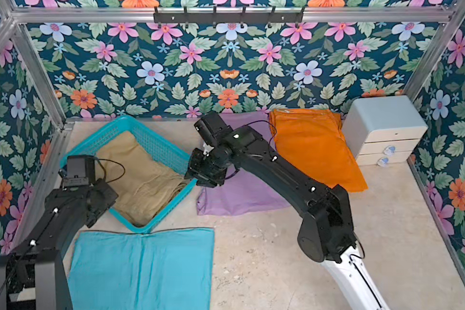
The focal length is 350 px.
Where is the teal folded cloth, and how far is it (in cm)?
(162, 279), 86.2 cm
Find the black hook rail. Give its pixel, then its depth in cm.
(214, 17), 94.0 cm
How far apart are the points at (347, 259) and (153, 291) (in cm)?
45.6
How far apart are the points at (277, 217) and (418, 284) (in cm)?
37.9
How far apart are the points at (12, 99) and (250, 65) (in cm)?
70.8
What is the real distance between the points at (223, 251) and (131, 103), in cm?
60.1
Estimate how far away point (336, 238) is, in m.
0.642
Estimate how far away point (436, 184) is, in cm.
105.7
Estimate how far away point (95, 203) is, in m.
0.679
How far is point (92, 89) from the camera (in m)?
1.165
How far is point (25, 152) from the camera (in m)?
1.078
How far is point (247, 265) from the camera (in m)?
0.905
